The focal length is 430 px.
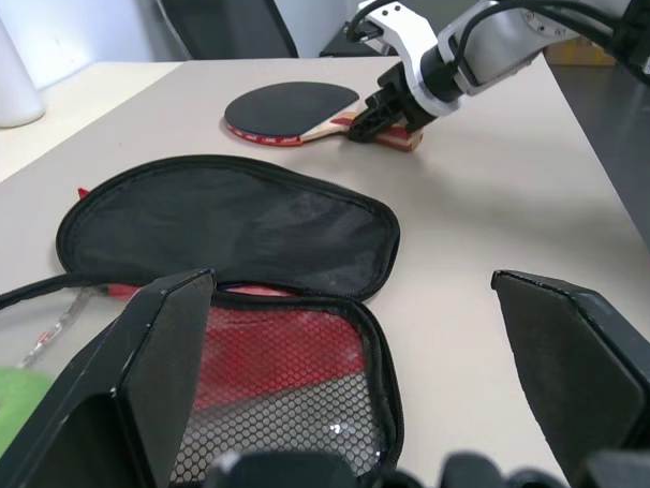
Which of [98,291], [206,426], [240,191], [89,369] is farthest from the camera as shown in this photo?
[240,191]

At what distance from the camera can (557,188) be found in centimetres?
35.2

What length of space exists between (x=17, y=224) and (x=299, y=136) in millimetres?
272

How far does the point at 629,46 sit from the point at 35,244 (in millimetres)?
432

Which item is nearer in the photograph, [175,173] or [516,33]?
[516,33]

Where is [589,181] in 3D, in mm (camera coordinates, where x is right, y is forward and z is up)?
(223, 357, 53)

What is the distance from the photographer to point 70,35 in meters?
0.725

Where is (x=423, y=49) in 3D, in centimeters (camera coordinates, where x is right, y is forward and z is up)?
(8.0, 34.8, 16.0)

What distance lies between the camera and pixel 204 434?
0.655ft

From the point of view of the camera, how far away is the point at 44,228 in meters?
0.353

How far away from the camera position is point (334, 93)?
53.7 centimetres

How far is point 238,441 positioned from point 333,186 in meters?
0.228

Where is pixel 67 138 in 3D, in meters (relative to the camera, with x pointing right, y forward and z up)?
(-0.313, 0.508, 0.128)

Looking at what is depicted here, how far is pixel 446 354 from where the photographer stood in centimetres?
23.1

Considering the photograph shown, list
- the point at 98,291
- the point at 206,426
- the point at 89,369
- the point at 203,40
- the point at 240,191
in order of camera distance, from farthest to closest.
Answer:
the point at 203,40 → the point at 240,191 → the point at 98,291 → the point at 206,426 → the point at 89,369

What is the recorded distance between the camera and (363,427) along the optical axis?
201 millimetres

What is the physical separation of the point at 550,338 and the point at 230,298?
19.8cm

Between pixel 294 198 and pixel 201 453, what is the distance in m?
0.220

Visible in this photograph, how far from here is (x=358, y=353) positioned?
232 millimetres

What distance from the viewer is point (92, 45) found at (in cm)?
77.1

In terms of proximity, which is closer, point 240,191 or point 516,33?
point 516,33

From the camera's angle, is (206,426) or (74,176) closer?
(206,426)

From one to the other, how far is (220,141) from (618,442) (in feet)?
1.517
